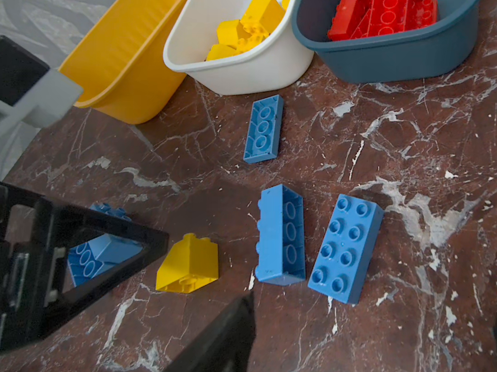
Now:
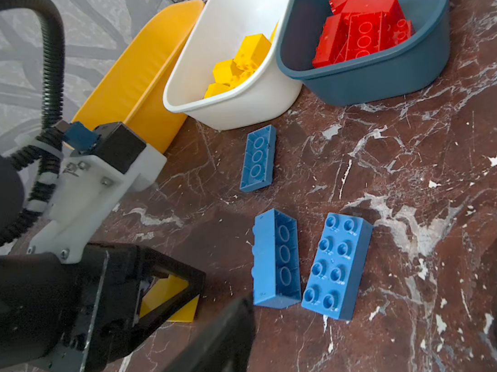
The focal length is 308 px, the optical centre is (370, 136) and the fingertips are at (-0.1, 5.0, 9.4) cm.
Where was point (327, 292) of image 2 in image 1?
[337, 275]
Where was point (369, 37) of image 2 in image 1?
[394, 13]
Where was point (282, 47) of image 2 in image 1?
[298, 13]
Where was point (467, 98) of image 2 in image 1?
[490, 89]
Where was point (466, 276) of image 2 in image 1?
[479, 271]
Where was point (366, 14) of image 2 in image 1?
out of view
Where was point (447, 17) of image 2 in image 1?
[478, 2]
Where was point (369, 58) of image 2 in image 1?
[395, 37]
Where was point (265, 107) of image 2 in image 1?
[273, 75]
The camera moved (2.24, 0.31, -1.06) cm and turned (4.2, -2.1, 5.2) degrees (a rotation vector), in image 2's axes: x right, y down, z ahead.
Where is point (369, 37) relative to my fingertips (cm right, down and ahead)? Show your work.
In image 1: (394, 13)
Lens distortion: small
Without the rotation = (394, 13) rotated by (-4.2, 2.1, -5.2) degrees = (395, 36)
Parallax in x = 395 - 369 = 26 px
Pixels from centre = 395 - 370 = 25 px
Depth = (focal length * move right - pixels from centre * move ahead) / parallax = (308 * 2.24 - 25 * (-1.06)) / 26 = (689.92 - (-26.5)) / 26 = 716.42 / 26 = 27.6 cm
Right of the camera ≈ 0.0 cm
Down from the camera ≈ -8.3 cm
From the fingertips = (right, down, depth) - fingertips = (0.0, -8.3, 27.6) - (-0.1, 5.0, 9.4) = (0.1, -13.3, 18.2) cm
Would the fingertips close on that exact spot? no
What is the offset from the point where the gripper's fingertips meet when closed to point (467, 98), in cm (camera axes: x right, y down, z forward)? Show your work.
In image 1: (490, 89)
Lens distortion: small
Without the rotation = (490, 89) rotated by (-4.2, 2.1, -5.2) degrees = (498, 100)
Parallax in x = 498 - 467 = 31 px
Pixels from centre = 498 - 370 = 128 px
Depth = (focal length * move right - pixels from centre * move ahead) / parallax = (308 * 2.24 - 128 * (-1.06)) / 31 = (689.92 - (-135.68)) / 31 = 825.6 / 31 = 26.6 cm
Right of the camera ≈ 8.4 cm
Down from the camera ≈ -3.1 cm
From the fingertips = (right, down, depth) - fingertips = (8.4, -3.1, 26.6) - (-0.1, 5.0, 9.4) = (8.5, -8.1, 17.2) cm
Would the fingertips close on that exact spot? no
